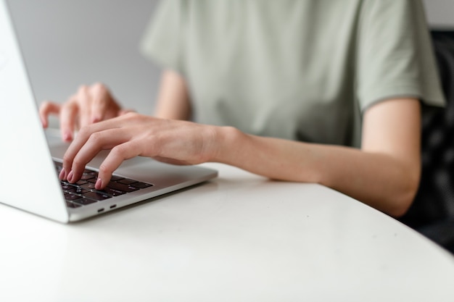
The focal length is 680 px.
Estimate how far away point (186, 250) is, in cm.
59.4
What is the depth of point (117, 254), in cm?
58.5
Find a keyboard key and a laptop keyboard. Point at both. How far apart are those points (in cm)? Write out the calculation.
Keyboard key: pixel (122, 187), depth ≈ 71.1 cm
Laptop keyboard: pixel (92, 194), depth ≈ 68.0 cm
Offset across the image ≈ 2.5 cm
Depth offset = 71.1 - 68.0 = 3.1 cm
Straight-line distance = √(offset across the image² + depth offset²) = √(2.5² + 3.1²) = 4.0 cm
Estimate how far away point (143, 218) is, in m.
0.656
